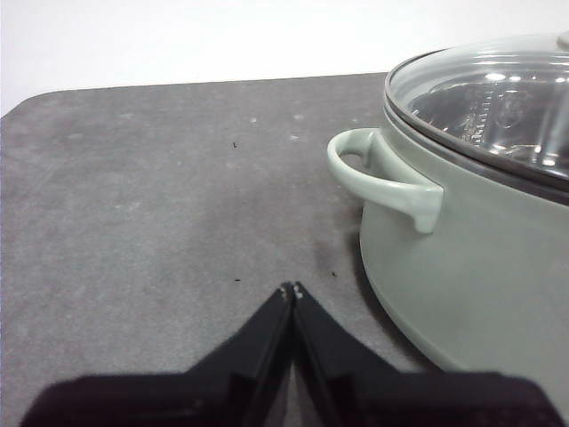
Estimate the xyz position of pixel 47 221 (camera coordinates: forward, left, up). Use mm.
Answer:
(369, 221, -7)

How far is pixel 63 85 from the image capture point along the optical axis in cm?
69.9

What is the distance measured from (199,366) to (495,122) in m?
0.301

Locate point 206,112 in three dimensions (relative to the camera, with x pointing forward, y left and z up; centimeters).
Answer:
(59.5, 12.4, 15.0)

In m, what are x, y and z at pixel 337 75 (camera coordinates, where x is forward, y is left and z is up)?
(0.746, -0.085, 0.256)

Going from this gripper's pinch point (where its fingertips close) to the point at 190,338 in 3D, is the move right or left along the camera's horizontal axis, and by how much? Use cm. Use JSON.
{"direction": "left", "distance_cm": 6.4}

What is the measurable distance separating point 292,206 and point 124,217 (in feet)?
0.512

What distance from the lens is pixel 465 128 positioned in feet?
0.984

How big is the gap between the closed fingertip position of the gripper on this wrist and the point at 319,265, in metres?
0.184

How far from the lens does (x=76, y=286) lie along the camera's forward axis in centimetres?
30.0

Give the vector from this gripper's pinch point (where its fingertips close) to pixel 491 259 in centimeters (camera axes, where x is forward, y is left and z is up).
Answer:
(3.6, -8.3, 0.8)

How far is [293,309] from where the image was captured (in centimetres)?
10.9

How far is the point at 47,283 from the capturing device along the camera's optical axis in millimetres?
303

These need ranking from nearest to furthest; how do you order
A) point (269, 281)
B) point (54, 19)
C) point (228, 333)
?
point (228, 333) < point (269, 281) < point (54, 19)

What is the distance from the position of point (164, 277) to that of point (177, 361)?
7.8 cm

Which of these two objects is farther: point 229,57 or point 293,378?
point 229,57

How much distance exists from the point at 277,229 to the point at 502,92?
0.670 ft

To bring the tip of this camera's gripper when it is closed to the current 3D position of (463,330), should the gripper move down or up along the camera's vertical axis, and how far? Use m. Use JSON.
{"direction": "down", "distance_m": 0.028}

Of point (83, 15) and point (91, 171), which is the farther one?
point (83, 15)

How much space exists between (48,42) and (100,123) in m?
0.223

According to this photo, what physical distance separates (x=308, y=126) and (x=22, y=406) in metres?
0.427

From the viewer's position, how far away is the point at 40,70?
0.682m

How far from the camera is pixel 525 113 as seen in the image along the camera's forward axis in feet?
1.001

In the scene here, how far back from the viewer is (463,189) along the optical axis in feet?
0.555

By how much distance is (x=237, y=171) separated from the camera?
443 millimetres

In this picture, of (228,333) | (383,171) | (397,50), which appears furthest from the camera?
(397,50)

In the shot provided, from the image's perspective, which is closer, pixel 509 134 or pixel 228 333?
pixel 228 333
